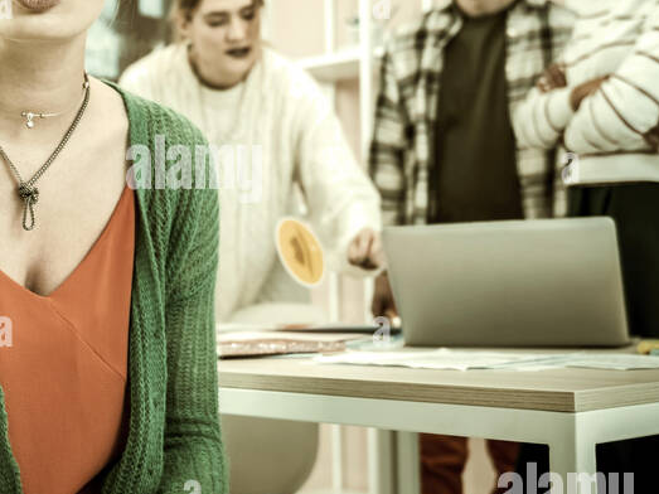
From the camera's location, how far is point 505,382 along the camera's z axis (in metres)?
1.01

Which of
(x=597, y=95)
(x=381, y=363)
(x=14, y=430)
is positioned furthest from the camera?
(x=597, y=95)

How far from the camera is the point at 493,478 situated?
298cm

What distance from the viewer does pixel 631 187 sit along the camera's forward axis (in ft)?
7.05

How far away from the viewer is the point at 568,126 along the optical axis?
2152 millimetres

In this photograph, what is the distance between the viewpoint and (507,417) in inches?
37.7

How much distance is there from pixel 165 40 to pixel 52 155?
9.07ft

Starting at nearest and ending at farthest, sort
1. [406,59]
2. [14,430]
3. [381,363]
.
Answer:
[14,430] < [381,363] < [406,59]

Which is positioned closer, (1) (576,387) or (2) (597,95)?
(1) (576,387)

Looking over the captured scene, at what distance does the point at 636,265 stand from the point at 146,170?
128 centimetres

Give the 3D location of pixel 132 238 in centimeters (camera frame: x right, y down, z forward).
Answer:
(-18, -1, 102)

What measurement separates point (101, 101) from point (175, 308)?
0.22m

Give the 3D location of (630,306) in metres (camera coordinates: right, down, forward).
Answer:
(0.53, 0.11, 2.11)

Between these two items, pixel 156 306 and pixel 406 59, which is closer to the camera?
pixel 156 306

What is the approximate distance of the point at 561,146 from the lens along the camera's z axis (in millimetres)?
2412

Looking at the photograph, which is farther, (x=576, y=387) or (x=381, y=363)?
(x=381, y=363)

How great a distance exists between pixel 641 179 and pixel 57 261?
1401 millimetres

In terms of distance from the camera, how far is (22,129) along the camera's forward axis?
101 centimetres

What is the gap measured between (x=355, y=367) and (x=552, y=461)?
12.1 inches

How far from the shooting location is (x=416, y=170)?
102 inches

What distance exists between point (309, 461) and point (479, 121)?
0.87 meters

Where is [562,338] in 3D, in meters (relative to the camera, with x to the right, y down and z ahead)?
(0.28, 0.11, 1.41)

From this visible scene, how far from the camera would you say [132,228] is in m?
1.03
